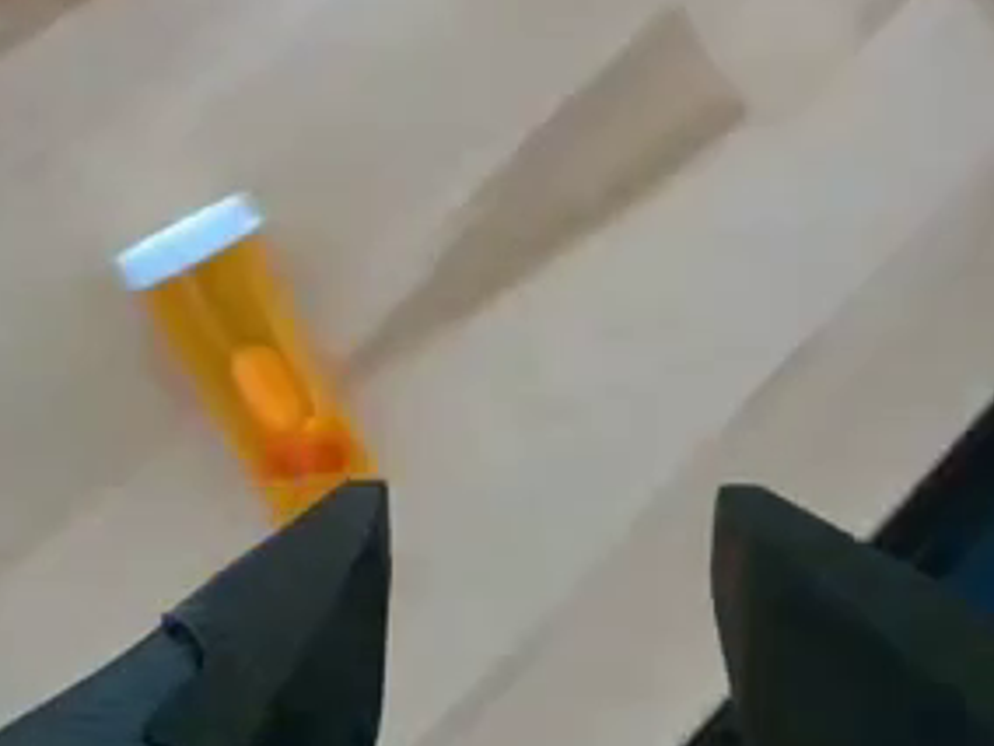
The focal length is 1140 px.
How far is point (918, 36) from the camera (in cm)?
28.2
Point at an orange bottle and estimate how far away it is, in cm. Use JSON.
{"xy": [201, 274], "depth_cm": 22.6}
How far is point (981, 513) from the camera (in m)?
0.299
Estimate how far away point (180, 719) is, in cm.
6.2
